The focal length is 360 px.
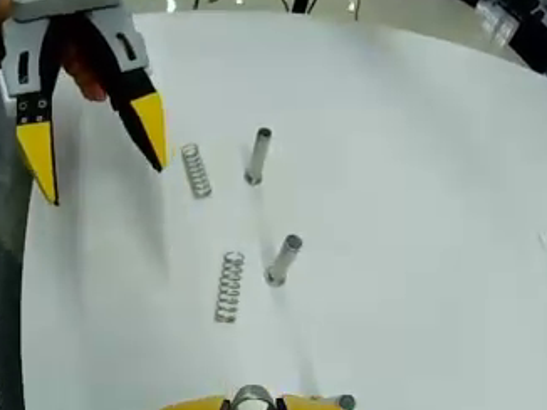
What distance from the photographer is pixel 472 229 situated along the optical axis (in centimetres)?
35.3

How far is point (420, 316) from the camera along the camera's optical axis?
0.912 feet

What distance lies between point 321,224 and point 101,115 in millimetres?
249

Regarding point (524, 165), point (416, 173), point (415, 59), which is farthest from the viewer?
point (415, 59)

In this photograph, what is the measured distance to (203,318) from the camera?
0.793 feet

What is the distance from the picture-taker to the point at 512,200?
40.5cm

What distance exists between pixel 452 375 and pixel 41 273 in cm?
35.0

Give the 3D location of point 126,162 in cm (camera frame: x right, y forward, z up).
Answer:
(-13.3, 30.7, 4.2)

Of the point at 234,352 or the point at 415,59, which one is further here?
the point at 415,59

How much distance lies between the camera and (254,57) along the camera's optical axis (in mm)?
442

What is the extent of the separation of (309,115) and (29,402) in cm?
38.3

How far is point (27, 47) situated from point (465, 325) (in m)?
0.405

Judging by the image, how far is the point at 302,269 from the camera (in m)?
0.280

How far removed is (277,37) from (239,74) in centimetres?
12.6

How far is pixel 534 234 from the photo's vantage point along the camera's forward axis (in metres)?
0.382

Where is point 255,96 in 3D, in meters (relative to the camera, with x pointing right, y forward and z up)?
(-0.018, 0.394, 0.124)

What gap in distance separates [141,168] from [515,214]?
0.448 m

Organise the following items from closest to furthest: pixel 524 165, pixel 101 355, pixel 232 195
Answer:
pixel 101 355
pixel 232 195
pixel 524 165

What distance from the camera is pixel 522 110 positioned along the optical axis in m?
0.590

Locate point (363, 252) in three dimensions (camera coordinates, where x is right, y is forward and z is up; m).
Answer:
(0.079, 0.302, -0.040)

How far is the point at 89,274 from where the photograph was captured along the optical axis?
9.47 inches

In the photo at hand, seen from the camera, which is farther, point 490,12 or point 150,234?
point 490,12

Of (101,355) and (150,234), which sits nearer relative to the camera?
(101,355)
